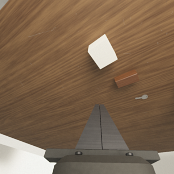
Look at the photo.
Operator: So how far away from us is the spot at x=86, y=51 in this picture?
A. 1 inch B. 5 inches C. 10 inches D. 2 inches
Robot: C
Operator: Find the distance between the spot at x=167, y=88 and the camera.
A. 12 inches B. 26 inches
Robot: A
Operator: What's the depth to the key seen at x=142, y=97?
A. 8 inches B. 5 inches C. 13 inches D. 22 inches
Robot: C
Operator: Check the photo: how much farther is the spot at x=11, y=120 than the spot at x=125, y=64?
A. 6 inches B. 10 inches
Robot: B
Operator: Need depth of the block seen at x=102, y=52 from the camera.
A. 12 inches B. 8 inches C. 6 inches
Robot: B
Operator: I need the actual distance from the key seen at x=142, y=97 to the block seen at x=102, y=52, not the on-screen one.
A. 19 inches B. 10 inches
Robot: B
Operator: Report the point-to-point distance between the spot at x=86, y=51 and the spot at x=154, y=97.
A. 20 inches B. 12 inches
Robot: B
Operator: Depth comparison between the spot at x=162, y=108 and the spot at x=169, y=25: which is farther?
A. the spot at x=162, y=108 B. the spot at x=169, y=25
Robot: A
